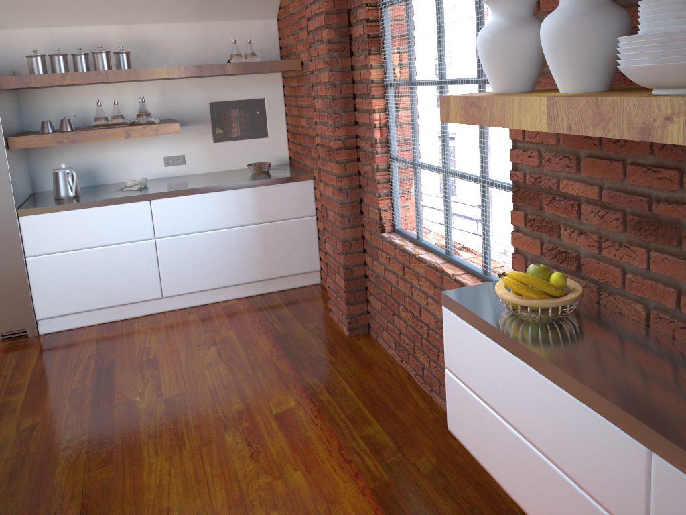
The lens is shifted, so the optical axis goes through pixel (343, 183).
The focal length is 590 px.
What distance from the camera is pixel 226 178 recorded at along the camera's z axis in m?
4.49

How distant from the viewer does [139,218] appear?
4.04m

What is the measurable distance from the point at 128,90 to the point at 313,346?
249 centimetres

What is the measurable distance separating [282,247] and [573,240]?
115 inches

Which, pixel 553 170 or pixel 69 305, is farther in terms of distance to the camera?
pixel 69 305

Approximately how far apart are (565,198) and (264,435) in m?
1.72

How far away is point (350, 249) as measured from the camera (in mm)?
3503

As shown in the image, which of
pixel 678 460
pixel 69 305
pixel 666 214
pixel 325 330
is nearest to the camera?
pixel 678 460

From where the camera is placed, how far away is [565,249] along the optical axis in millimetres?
1804

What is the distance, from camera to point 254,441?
2605 mm

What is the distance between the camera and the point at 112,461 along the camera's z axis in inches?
99.8

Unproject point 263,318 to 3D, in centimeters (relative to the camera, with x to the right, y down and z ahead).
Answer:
(-54, 91, 398)

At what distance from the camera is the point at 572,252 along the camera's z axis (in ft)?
5.81

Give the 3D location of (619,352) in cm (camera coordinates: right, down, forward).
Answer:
(65, 40, 139)

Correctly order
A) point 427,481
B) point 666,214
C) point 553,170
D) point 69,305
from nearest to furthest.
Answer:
point 666,214 < point 553,170 < point 427,481 < point 69,305

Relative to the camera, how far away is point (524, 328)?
1.56 m

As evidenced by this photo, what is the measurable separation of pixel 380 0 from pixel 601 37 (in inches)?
76.3

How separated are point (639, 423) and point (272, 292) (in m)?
3.52

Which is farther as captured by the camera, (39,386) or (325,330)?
(325,330)

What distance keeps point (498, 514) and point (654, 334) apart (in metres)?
1.02

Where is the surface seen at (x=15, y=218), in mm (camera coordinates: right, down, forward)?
(-2100, 229, 3782)

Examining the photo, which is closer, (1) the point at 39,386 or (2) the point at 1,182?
(1) the point at 39,386

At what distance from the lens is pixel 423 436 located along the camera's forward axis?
2.55 metres
